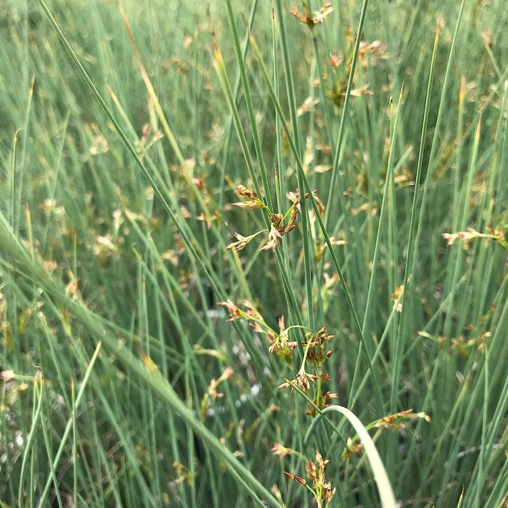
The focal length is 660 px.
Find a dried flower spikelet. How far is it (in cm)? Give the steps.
Position in the image: (240, 242)
Opposite edges: (224, 250), (257, 233)
Size in pixels = √((257 − 224)² + (250 − 233)²) = 37 px
Actual size ≈ 1.1 cm
Depth = focal length × actual size ÷ size in pixels = 660 × 1.1 ÷ 37 = 19.6 cm
